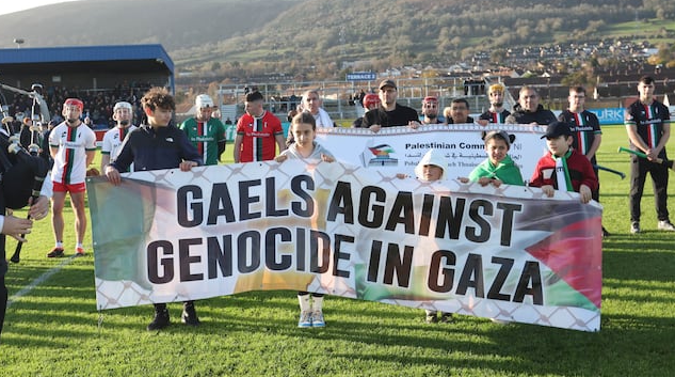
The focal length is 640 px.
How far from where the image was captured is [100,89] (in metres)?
44.6

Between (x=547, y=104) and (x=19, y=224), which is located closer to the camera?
(x=19, y=224)

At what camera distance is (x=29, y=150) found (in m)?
3.85

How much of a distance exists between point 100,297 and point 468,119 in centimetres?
590

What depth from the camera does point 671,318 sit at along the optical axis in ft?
17.4

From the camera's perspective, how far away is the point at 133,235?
16.7 ft

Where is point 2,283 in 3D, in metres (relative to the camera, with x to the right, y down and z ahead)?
(-1.82, 0.52, 3.42)

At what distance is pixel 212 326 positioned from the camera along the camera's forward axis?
5.44 metres

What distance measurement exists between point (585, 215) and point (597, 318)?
76 cm

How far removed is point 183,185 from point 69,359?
1.57 meters

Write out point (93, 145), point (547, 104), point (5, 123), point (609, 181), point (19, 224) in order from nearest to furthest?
1. point (19, 224)
2. point (5, 123)
3. point (93, 145)
4. point (609, 181)
5. point (547, 104)

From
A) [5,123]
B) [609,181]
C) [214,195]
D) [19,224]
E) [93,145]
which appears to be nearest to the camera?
[19,224]

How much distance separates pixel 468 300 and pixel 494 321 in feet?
2.19

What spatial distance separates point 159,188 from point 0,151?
179cm

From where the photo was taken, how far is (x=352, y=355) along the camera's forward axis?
15.5 ft

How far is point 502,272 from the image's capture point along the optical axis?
4.82 meters

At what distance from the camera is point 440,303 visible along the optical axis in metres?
4.90

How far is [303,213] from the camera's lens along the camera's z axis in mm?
5149

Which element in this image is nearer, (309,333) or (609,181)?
(309,333)

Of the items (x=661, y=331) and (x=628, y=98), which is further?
(x=628, y=98)

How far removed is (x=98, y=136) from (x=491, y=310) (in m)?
26.3

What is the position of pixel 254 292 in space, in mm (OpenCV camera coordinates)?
(-856, 1064, 6524)

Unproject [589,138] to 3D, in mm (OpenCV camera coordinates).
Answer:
(3333, -664, 8462)
